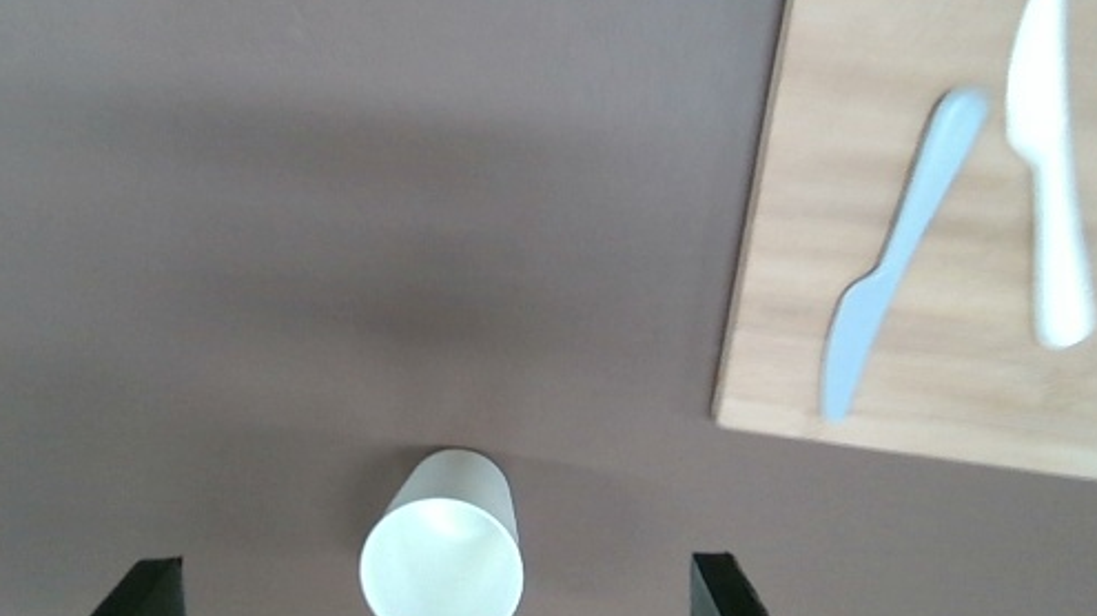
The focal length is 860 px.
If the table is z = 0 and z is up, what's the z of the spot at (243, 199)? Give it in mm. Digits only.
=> 0
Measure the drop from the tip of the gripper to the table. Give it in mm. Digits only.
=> 287
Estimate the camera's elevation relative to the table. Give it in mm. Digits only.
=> 436
